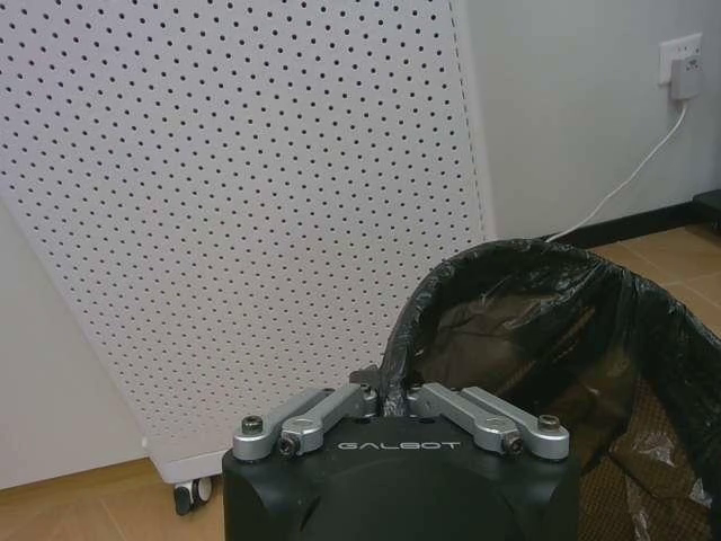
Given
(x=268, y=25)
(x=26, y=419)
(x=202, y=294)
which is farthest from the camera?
(x=26, y=419)

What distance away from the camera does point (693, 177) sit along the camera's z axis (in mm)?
1058

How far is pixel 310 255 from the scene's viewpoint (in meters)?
0.525

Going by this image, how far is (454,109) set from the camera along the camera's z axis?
46.5cm

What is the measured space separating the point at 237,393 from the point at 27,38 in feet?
1.488

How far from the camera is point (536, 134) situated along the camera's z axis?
3.298 feet

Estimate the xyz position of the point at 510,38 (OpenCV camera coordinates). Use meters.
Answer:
(0.310, -0.500, 0.918)

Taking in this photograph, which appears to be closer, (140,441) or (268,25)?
(268,25)

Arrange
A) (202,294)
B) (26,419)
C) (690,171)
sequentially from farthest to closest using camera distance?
(690,171)
(26,419)
(202,294)

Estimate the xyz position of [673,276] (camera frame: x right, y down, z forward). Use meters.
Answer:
(0.658, -0.004, 0.932)

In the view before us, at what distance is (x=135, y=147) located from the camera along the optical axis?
0.465m

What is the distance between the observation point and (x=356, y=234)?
1.696ft

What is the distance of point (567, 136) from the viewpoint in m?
1.009

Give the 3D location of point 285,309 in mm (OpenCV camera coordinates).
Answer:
(-95, 38, 554)

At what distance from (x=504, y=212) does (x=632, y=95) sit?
368 millimetres

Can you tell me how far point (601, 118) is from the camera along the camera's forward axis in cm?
99.4

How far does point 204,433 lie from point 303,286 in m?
0.277

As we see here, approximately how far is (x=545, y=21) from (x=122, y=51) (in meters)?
0.837

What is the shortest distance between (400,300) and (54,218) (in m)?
0.409

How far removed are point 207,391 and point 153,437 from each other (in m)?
0.121

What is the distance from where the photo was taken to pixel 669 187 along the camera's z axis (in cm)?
106.7

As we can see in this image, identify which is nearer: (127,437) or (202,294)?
(202,294)

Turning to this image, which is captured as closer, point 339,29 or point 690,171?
point 339,29
